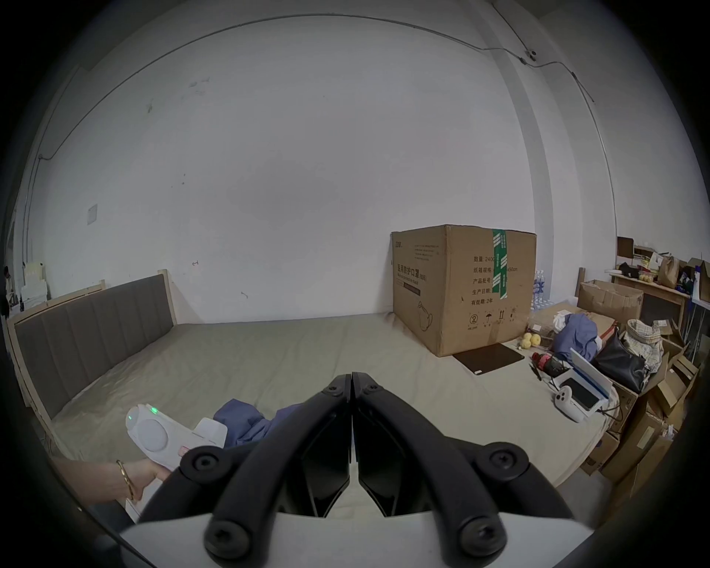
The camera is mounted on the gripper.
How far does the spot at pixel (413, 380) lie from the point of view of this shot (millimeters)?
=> 619 mm
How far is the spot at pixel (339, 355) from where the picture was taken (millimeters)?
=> 801 mm
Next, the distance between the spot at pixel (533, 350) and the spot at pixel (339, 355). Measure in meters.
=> 0.840 m
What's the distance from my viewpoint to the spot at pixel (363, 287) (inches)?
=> 50.5 in
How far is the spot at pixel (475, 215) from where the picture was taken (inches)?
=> 50.9 in
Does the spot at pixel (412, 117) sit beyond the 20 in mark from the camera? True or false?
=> true
